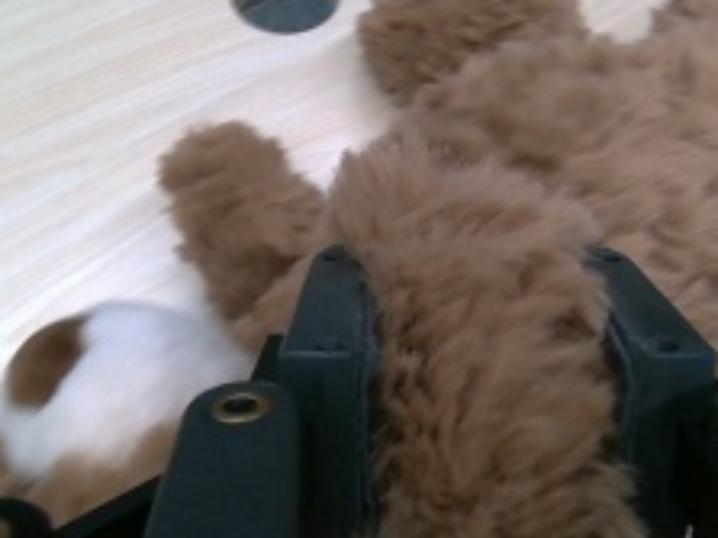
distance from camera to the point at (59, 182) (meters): 0.278
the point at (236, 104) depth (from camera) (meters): 0.297
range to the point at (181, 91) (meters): 0.298
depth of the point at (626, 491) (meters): 0.079
